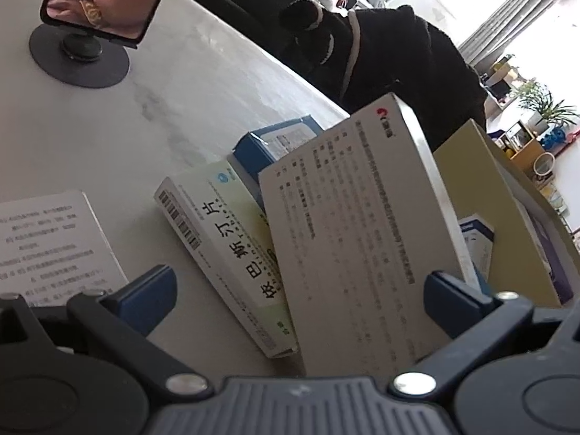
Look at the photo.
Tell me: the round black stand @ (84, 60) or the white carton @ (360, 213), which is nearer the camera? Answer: The white carton, it seems.
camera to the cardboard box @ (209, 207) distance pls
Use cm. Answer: Roughly 20.9 cm.
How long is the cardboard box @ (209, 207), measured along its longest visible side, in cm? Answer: Best guess, 10.8 cm.
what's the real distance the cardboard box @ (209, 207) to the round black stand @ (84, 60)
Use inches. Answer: Around 6.0 in.
